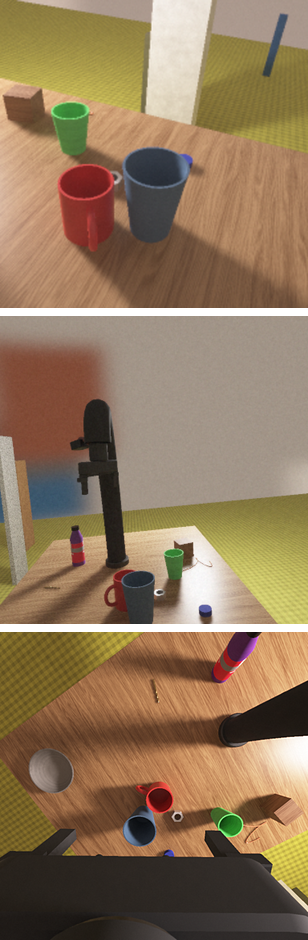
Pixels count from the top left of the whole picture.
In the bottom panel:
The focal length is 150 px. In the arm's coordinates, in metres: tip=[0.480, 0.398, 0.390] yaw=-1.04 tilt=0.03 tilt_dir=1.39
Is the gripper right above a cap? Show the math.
Cap: pixel (169, 853)
Spot straight below the gripper: (152, 779)
Offset right in the image ~ 0.058 m
Offset up in the image ~ -0.243 m
Image right, in the arm's axes = (cos(yaw), sin(yaw)) = (cos(-1.04), sin(-1.04)) = (0.506, -0.862)
Image up, in the arm's axes = (-sin(yaw), cos(yaw)) = (0.862, 0.506)
Move = offset right * image right + offset up * image up = 0.058 * (0.506, -0.862) + (-0.243) * (0.862, 0.506) = (-0.180, -0.173) m
Target = tip + move = (0.480, 0.398) + (-0.180, -0.173) = (0.300, 0.225) m
Distance to move = sqrt((-0.180)**2 + (-0.173)**2) = 0.250 m
Lined up (within 0.02 m)? 0.250 >= 0.02, so no
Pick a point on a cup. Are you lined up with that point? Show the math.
Cup: pixel (140, 827)
Spot straight below the gripper: (152, 779)
Offset right in the image ~ -0.034 m
Offset up in the image ~ -0.143 m
Image right, in the arm's axes = (cos(yaw), sin(yaw)) = (cos(-1.04), sin(-1.04)) = (0.506, -0.862)
Image up, in the arm's axes = (-sin(yaw), cos(yaw)) = (0.862, 0.506)
Move = offset right * image right + offset up * image up = -0.034 * (0.506, -0.862) + (-0.143) * (0.862, 0.506) = (-0.140, -0.043) m
Target = tip + move = (0.480, 0.398) + (-0.140, -0.043) = (0.340, 0.355) m
Distance to move = sqrt((-0.140)**2 + (-0.043)**2) = 0.146 m
Lined up (within 0.02 m)? 0.146 >= 0.02, so no
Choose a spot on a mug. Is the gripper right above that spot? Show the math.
Mug: pixel (157, 797)
Spot straight below the gripper: (152, 779)
Offset right in the image ~ 0.016 m
Offset up in the image ~ -0.056 m
Image right, in the arm's axes = (cos(yaw), sin(yaw)) = (cos(-1.04), sin(-1.04)) = (0.506, -0.862)
Image up, in the arm's axes = (-sin(yaw), cos(yaw)) = (0.862, 0.506)
Move = offset right * image right + offset up * image up = 0.016 * (0.506, -0.862) + (-0.056) * (0.862, 0.506) = (-0.040, -0.042) m
Target = tip + move = (0.480, 0.398) + (-0.040, -0.042) = (0.440, 0.356) m
Distance to move = sqrt((-0.040)**2 + (-0.042)**2) = 0.058 m
Lined up (within 0.02 m)? 0.058 >= 0.02, so no
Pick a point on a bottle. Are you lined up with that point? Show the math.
Bottle: pixel (234, 655)
Spot straight below the gripper: (152, 779)
Offset right in the image ~ 0.164 m
Offset up in the image ~ 0.270 m
Image right, in the arm's axes = (cos(yaw), sin(yaw)) = (cos(-1.04), sin(-1.04)) = (0.506, -0.862)
Image up, in the arm's axes = (-sin(yaw), cos(yaw)) = (0.862, 0.506)
Move = offset right * image right + offset up * image up = 0.164 * (0.506, -0.862) + 0.270 * (0.862, 0.506) = (0.316, -0.005) m
Target = tip + move = (0.480, 0.398) + (0.316, -0.005) = (0.796, 0.393) m
Distance to move = sqrt(0.316**2 + (-0.005)**2) = 0.316 m
Lined up (within 0.02 m)? 0.316 >= 0.02, so no
